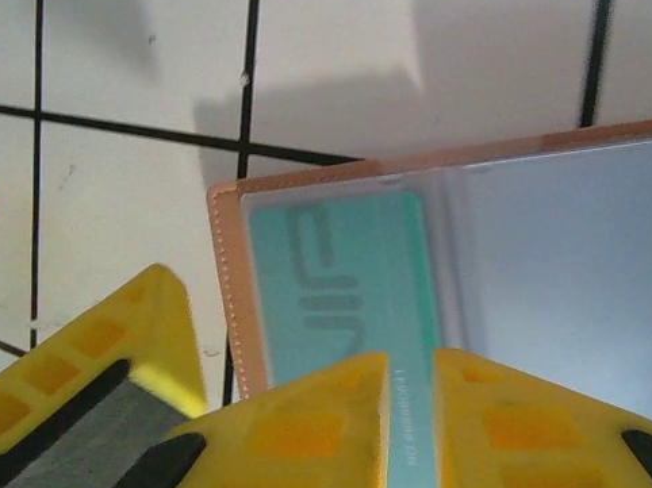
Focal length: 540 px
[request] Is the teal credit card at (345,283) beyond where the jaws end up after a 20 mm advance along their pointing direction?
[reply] yes
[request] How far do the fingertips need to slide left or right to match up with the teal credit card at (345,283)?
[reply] About 17 mm left.
